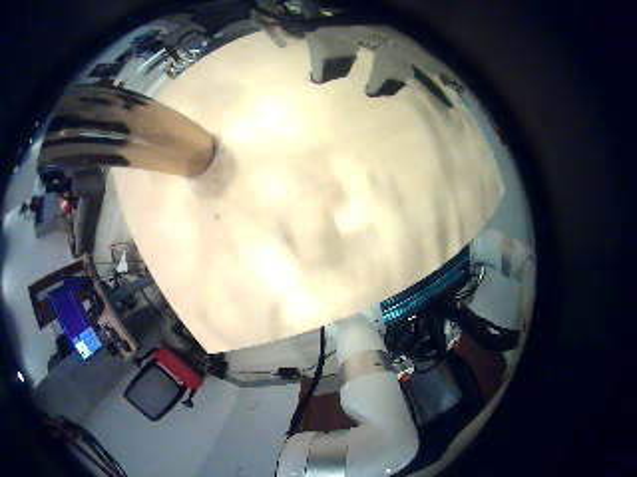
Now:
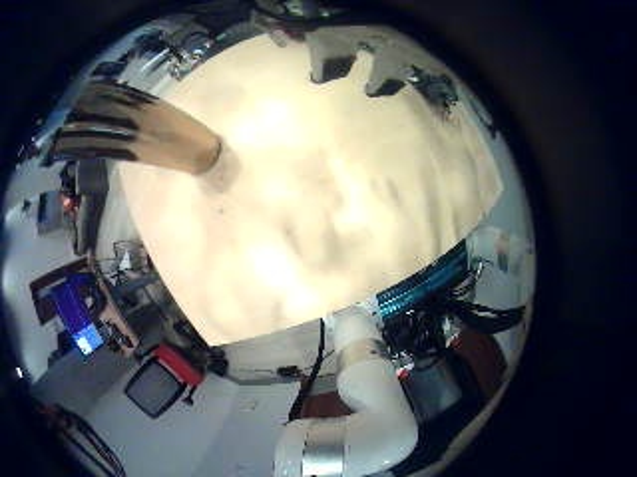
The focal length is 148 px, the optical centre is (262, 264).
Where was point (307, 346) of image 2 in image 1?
[307, 347]
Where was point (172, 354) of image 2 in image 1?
[171, 357]
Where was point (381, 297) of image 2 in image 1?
[384, 303]
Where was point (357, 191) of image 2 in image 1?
[359, 194]
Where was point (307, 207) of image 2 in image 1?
[307, 211]
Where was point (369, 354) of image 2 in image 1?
[372, 366]
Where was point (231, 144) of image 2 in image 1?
[227, 144]
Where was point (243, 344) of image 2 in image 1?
[242, 349]
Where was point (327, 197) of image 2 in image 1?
[328, 201]
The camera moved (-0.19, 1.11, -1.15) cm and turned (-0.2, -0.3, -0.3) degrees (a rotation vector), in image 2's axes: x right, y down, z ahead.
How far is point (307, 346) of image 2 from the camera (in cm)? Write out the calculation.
In image 1: (307, 347)
Lens distortion: too large to triangulate
Estimated depth ≈ 125.4 cm
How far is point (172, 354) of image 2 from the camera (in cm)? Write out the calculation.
In image 1: (171, 357)
Lens distortion: too large to triangulate
Estimated depth ≈ 107.6 cm
